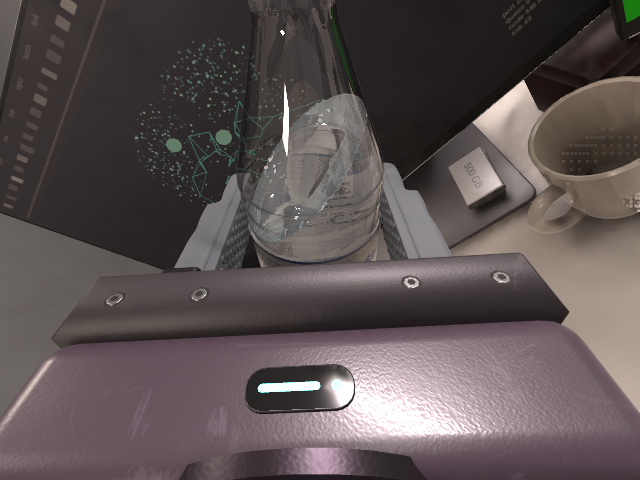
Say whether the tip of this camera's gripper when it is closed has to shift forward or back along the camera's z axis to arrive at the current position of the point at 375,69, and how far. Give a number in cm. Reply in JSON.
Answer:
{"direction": "forward", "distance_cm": 7.6}

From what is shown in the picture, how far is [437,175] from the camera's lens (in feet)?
1.299

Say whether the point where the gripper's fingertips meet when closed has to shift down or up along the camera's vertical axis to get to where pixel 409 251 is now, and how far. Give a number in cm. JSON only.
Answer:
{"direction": "down", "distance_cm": 3.2}

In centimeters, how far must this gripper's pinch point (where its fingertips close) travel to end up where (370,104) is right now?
13.6

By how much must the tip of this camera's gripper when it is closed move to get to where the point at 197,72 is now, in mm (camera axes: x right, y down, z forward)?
(-86, -94, 64)

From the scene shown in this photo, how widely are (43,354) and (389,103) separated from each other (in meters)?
2.741

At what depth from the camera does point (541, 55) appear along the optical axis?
9.66 inches

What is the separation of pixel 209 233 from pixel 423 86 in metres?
0.223

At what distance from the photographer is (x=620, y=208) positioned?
232 mm

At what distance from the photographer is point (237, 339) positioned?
6.3cm

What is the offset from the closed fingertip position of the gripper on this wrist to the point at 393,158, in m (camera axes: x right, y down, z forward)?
(0.074, -0.050, 0.136)

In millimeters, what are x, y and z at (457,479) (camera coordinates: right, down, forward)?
(20, 34, 44)

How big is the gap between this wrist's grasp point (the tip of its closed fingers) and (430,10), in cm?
16.3

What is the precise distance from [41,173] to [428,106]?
0.339 m

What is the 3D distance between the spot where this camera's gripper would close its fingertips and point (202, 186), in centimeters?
17.4

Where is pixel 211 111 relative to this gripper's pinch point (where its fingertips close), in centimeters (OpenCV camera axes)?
(-8.4, -7.4, 8.4)

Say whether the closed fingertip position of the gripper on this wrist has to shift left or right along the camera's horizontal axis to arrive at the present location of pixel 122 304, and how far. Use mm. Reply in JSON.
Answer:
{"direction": "left", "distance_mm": 43}

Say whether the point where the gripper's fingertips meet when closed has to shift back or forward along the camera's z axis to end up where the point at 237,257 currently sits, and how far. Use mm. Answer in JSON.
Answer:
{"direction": "back", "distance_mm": 38}

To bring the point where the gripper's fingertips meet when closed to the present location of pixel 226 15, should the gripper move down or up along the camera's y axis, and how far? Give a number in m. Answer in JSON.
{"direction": "up", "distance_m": 0.120}

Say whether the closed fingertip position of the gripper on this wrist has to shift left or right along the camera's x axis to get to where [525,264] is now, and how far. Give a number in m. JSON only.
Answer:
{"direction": "right", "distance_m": 0.053}
